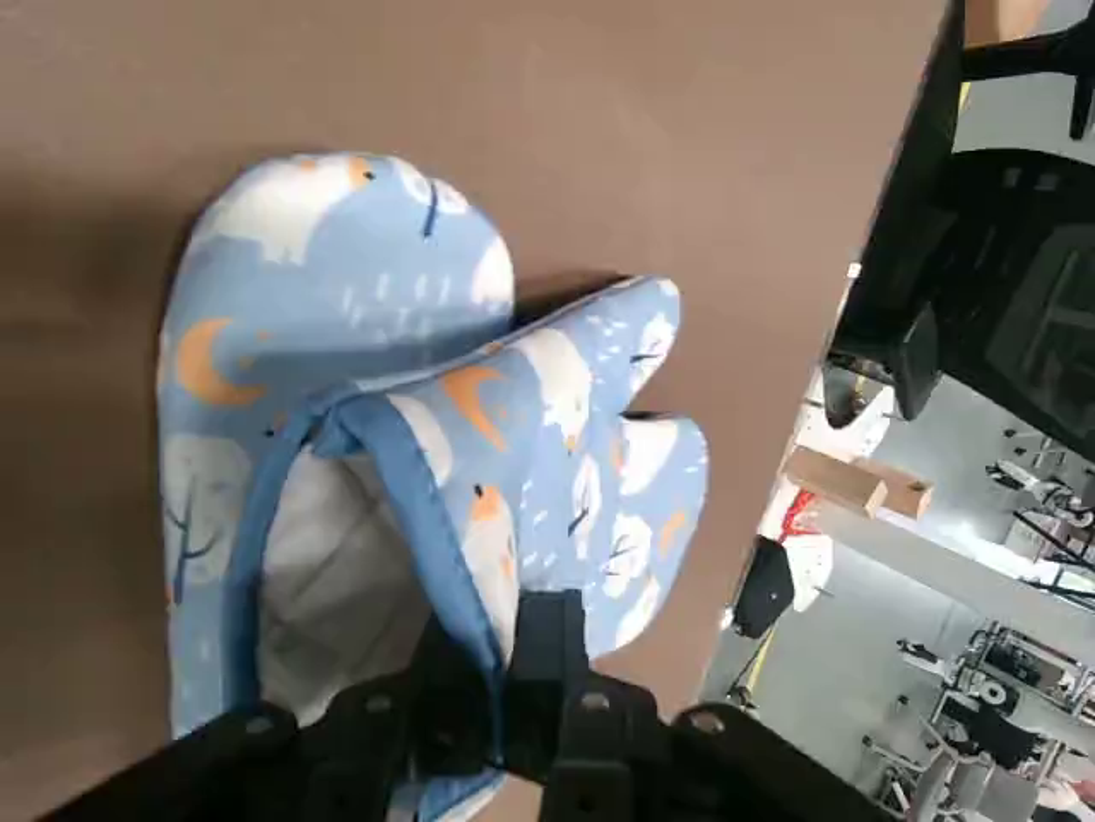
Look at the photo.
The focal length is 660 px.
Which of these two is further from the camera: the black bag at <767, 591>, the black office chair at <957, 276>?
the black bag
